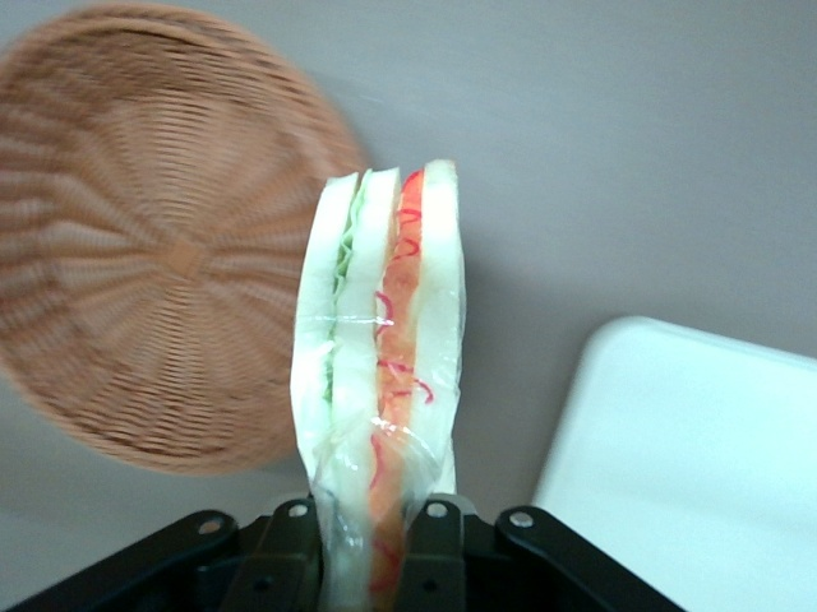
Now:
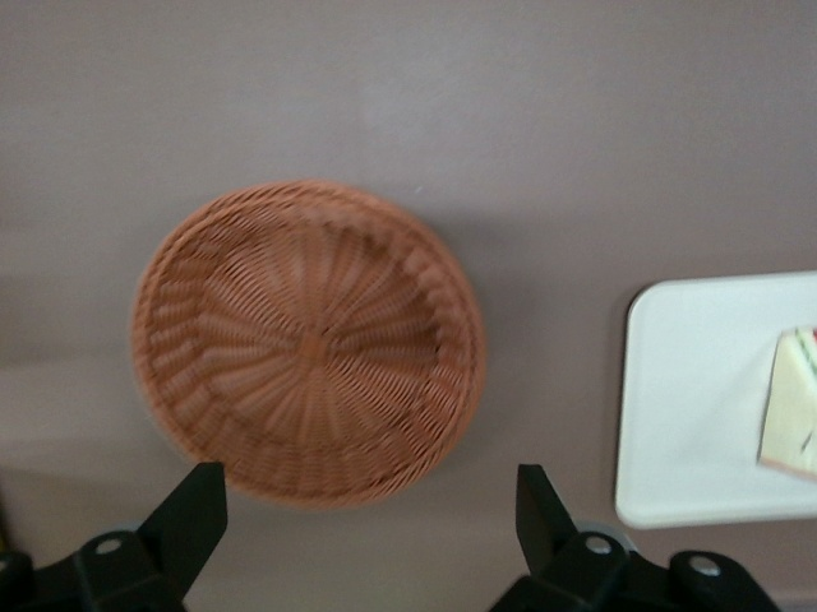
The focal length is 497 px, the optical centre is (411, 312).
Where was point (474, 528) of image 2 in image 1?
hidden
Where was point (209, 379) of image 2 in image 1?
[51, 258]
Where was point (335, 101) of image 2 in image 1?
out of view
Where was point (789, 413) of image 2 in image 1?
[760, 547]
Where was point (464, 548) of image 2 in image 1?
hidden
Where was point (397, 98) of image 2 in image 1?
out of view
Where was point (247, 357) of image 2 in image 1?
[105, 246]
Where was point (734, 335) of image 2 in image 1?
[717, 421]
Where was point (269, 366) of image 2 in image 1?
[129, 266]
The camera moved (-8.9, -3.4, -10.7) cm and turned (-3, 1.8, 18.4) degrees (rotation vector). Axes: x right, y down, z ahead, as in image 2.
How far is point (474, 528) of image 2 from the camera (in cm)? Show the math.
Same point in image 1: hidden, so can't triangulate
Estimated depth ≈ 53.1 cm
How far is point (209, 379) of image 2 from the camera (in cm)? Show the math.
Same point in image 1: (51, 258)
Lens distortion: small
Without the rotation = (51, 258) rotated by (3, -1.8, -18.4) degrees = (24, 353)
Shift in x = 24 - 209 = -185 px
Pixels from centre = 24 - 411 = -387 px
Depth = (focal length · move right - pixels from centre · move ahead) / shift = (497 · (-8.9) - (-387) · (-10.7)) / (-185) = (-4423.3 - 4140.9) / (-185) = -8564.2 / (-185) = 46.3 cm
